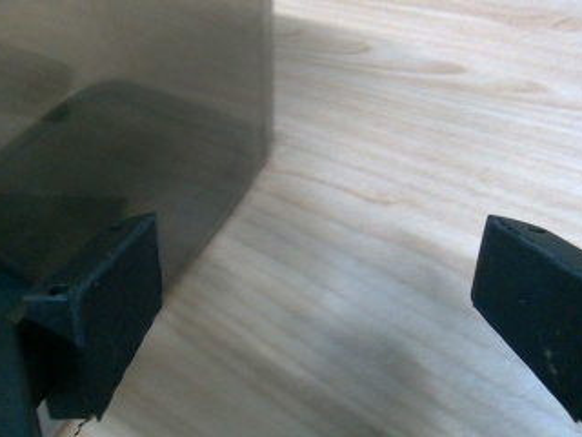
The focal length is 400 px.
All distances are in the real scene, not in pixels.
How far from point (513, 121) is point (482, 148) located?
2.3cm

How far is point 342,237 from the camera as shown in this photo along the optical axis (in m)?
0.147

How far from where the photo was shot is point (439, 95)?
189 millimetres

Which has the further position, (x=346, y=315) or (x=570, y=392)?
(x=346, y=315)

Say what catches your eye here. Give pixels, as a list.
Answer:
- wall (75, 90)

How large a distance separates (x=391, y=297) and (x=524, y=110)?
113 millimetres

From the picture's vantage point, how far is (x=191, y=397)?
119 mm

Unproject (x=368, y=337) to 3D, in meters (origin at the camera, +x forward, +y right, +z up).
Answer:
(0.126, 0.024, -0.038)

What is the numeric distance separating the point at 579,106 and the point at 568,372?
0.508 feet

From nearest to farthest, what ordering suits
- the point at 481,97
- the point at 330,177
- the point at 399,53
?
the point at 330,177 < the point at 481,97 < the point at 399,53

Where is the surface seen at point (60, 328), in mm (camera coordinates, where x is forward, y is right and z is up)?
(62, -37, -18)

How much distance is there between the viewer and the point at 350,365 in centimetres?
12.1

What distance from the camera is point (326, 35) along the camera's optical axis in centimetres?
22.6

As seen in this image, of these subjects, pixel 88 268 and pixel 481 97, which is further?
pixel 481 97

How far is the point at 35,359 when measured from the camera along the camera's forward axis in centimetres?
6.1

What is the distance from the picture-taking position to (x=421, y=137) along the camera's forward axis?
0.571ft

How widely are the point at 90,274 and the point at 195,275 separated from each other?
7.7 centimetres

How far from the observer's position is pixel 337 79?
0.662 feet
